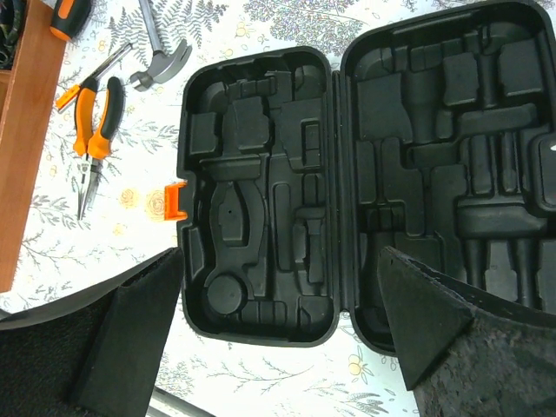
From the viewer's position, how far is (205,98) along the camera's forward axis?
1.106 ft

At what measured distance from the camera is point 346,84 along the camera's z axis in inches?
11.01

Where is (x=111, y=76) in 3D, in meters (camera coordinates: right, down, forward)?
(-0.190, -0.152, 0.378)

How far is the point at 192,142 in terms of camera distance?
0.320 m

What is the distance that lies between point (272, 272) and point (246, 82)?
18.2 cm

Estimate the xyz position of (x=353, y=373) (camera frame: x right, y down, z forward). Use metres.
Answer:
(0.062, 0.139, 0.291)

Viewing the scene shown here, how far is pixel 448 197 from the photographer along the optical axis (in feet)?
0.811

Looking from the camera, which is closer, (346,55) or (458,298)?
(458,298)

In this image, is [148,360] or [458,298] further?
[148,360]

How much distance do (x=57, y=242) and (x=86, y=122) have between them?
14.6 centimetres

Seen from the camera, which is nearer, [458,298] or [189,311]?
[458,298]

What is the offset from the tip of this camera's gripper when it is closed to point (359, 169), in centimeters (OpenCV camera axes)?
(6.4, -5.3, 12.6)

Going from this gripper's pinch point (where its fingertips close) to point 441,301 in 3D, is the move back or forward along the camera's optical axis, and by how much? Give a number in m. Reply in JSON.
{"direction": "back", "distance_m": 0.061}

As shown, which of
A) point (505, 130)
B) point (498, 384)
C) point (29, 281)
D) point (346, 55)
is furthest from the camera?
point (29, 281)

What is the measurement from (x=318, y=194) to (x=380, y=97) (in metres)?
0.095

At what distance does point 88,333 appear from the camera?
77 mm

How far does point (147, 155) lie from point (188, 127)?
0.080 metres

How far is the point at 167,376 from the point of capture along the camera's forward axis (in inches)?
13.53

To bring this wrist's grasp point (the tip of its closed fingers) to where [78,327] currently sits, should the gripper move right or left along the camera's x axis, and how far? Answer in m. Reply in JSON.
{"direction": "left", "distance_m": 0.043}

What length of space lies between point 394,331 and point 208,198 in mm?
233

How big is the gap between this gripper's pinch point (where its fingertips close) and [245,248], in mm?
169

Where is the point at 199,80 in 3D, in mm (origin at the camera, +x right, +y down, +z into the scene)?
(-79, -127, 325)

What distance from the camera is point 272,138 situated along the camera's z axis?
30.4 cm

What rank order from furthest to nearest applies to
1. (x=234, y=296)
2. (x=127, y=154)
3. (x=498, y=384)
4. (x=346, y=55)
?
(x=127, y=154) → (x=234, y=296) → (x=346, y=55) → (x=498, y=384)

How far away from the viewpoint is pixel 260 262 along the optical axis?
0.304 metres

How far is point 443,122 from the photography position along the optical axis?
260 millimetres

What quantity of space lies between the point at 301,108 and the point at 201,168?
11.1 centimetres
